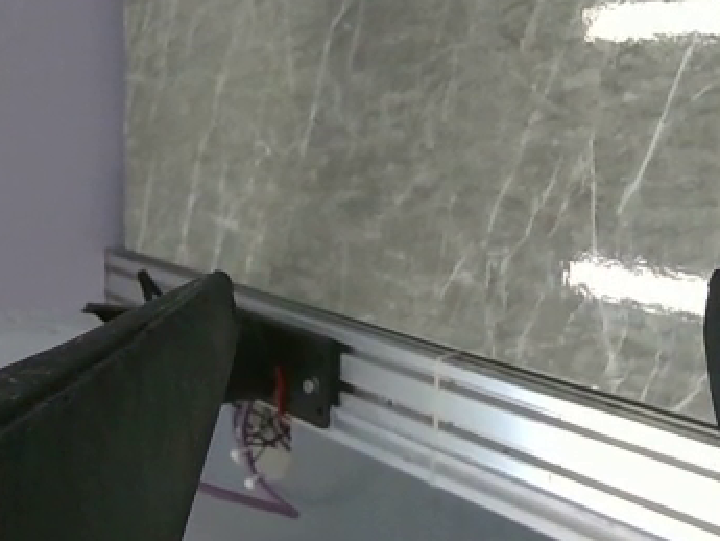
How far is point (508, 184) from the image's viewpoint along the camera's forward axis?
1.655 ft

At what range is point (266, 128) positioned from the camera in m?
0.70

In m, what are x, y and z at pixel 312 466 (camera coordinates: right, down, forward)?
(-0.036, 0.157, 0.693)

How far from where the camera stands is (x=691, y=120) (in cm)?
40.4

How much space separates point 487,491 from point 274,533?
262 millimetres

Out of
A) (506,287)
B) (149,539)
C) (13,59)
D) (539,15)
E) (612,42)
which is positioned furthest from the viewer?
(13,59)

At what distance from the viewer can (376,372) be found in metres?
0.62

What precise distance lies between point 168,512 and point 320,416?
0.54 metres

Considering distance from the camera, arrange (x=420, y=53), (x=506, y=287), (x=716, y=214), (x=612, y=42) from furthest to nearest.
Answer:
(x=420, y=53) → (x=506, y=287) → (x=612, y=42) → (x=716, y=214)

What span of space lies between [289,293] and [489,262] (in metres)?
0.22

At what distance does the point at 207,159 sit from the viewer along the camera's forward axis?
2.536 ft

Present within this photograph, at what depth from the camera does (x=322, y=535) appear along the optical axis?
69.2cm

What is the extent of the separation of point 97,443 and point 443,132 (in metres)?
0.46

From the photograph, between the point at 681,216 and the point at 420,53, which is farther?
the point at 420,53

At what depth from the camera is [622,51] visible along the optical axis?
0.43m

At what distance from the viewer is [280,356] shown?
27.22 inches

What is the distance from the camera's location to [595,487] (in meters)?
0.48

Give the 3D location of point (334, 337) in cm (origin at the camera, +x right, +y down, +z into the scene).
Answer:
(-1.7, 5.0, 65.0)

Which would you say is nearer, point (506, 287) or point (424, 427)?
point (506, 287)

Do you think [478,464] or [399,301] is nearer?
[478,464]

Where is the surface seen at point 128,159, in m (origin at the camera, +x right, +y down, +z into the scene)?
(-0.238, -0.117, 0.893)

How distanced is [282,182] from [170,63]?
21.3cm

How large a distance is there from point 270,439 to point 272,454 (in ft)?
0.04
